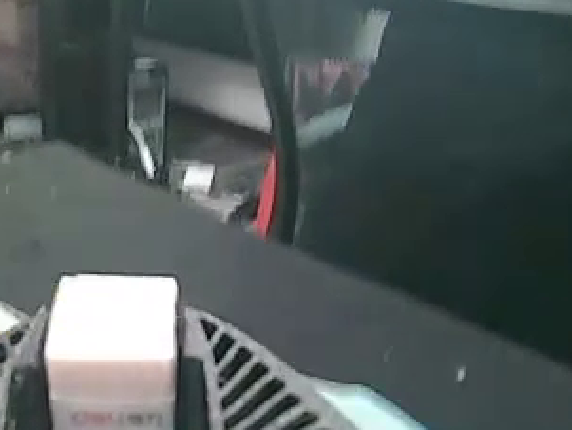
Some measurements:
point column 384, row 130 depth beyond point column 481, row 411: 0.281 meters
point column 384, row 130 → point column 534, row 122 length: 0.135 meters
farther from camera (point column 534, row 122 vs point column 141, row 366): point column 534, row 122
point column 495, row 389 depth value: 0.523 meters
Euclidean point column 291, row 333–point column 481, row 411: 0.119 meters
